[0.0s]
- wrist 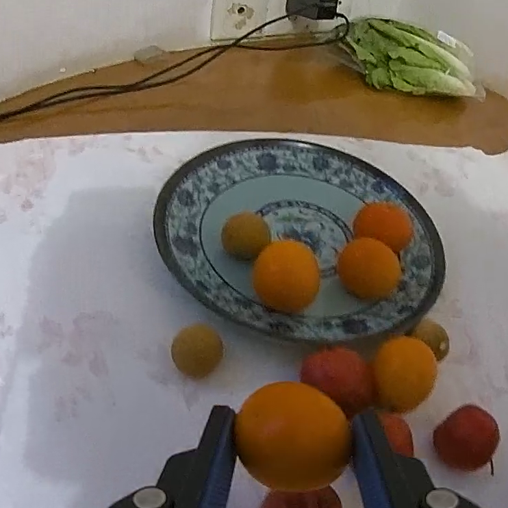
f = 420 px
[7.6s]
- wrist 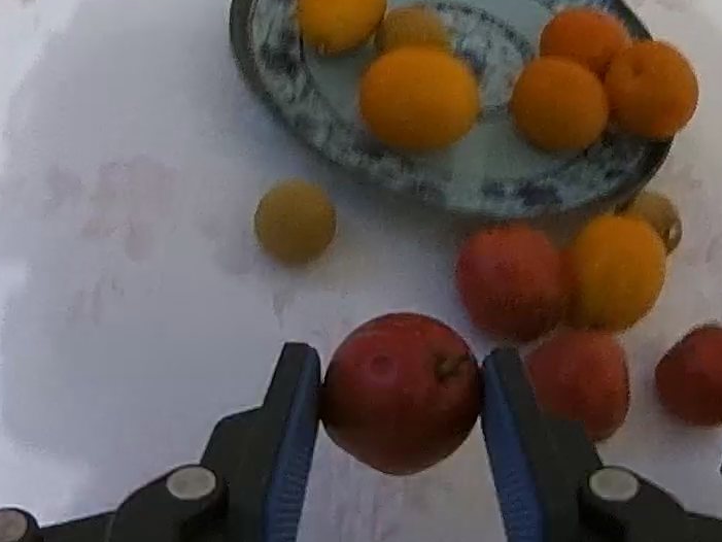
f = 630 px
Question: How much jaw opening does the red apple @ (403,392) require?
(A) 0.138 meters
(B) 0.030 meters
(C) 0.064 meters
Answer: (B)

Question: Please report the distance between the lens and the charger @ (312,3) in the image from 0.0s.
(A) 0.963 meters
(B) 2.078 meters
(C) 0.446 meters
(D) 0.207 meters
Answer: (C)

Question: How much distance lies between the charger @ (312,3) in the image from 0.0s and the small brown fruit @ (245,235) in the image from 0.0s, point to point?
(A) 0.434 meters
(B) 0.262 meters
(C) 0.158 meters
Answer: (A)

